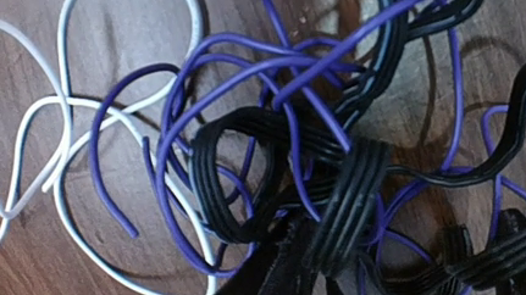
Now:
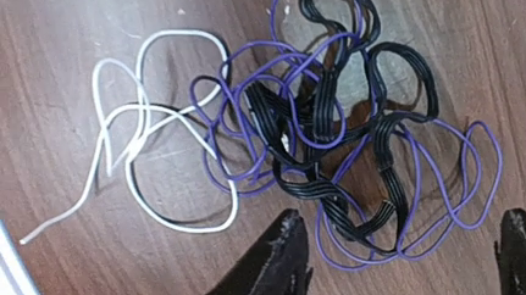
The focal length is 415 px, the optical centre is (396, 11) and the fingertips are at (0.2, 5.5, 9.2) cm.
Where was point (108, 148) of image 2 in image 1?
[21, 168]
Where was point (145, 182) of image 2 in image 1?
[80, 212]
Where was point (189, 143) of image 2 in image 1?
[139, 158]
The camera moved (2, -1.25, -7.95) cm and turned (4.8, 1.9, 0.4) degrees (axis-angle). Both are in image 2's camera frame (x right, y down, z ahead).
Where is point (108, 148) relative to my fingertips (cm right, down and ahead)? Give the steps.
Same point in image 1: (21, 168)
Lens distortion: too large to triangulate
Estimated depth ≈ 15.7 cm
Right of the camera ≈ -13.7 cm
Down from the camera ≈ 6.5 cm
Offset = (right, down, depth) − fingertips = (-13.7, 6.5, 15.7) − (0.2, 5.5, 9.2) = (-13.9, 1.0, 6.5) cm
Between the fingers? no
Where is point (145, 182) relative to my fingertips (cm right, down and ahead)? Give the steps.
Same point in image 1: (80, 212)
Lens distortion: too large to triangulate
Estimated depth ≈ 16.0 cm
Right of the camera ≈ -11.9 cm
Down from the camera ≈ 8.1 cm
Offset = (right, down, depth) − fingertips = (-11.9, 8.1, 16.0) − (0.2, 5.5, 9.2) = (-12.1, 2.6, 6.8) cm
Between the fingers? no
